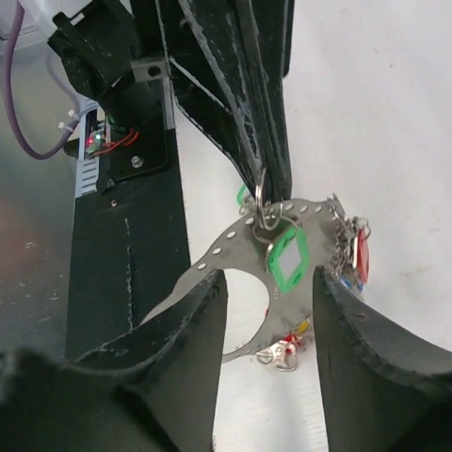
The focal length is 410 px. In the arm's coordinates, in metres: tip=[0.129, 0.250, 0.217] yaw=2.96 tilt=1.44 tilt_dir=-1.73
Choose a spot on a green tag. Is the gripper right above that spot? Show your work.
Green tag: at (290, 261)
Spot straight below the gripper: (287, 320)
Error right in the image: about 0.005 m
Error up in the image: about 0.018 m
Image right, in the arm's axes = (cos(yaw), sin(yaw)) = (cos(2.96), sin(2.96)) = (-0.984, 0.181)
Image up, in the arm's axes = (-sin(yaw), cos(yaw)) = (-0.181, -0.984)
Move = error right * image right + error up * image up = 0.005 * (-0.984, 0.181) + 0.018 * (-0.181, -0.984) = (-0.008, -0.017) m
New position = tip + move = (0.129, 0.250) + (-0.008, -0.017) = (0.121, 0.233) m
Distance to move = sqrt((-0.008)^2 + (-0.017)^2) = 0.019 m
Lined up (within 0.02 m)? 0.019 < 0.02, so yes
